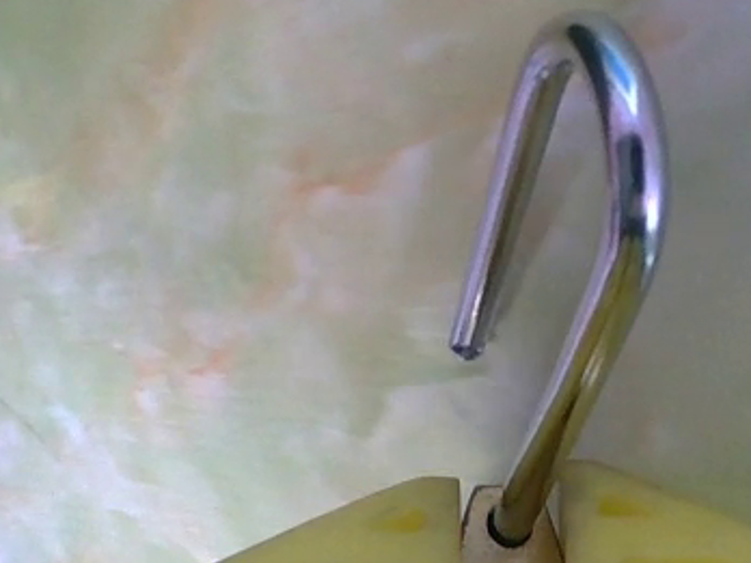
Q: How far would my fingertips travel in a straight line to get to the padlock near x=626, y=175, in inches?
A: 1.8 in
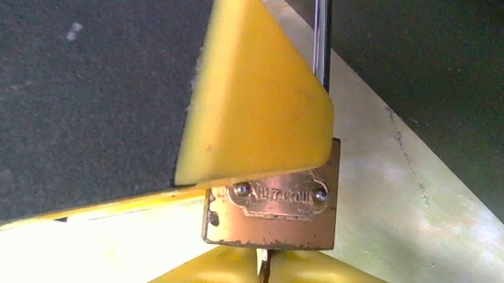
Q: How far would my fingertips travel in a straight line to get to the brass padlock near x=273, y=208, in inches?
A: 1.1 in
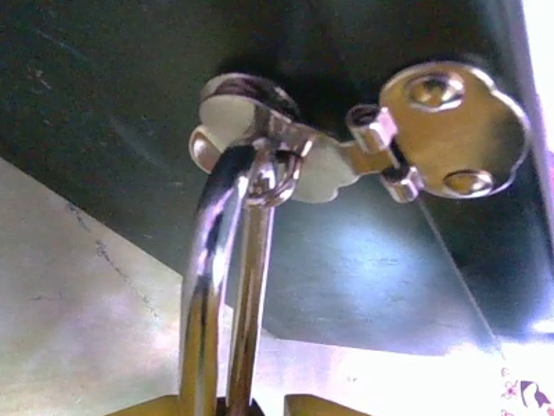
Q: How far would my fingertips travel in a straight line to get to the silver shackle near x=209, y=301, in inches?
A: 1.6 in
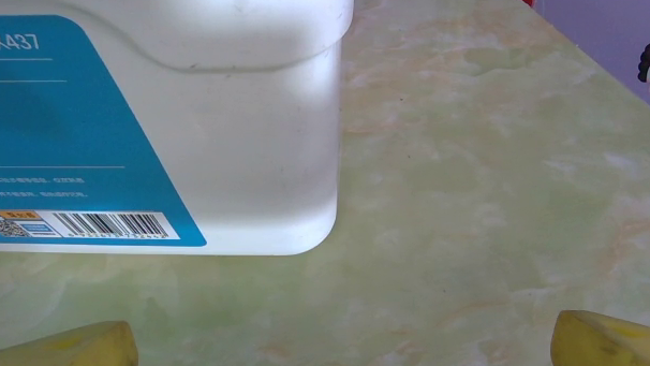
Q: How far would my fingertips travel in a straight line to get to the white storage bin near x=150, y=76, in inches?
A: 2.9 in
